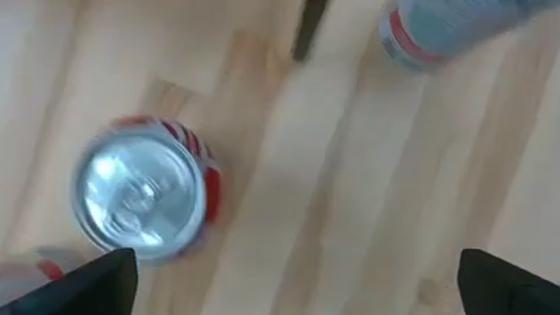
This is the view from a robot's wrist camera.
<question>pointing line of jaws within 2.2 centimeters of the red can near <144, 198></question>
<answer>no</answer>
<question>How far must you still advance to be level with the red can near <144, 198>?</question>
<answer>6 centimeters</answer>
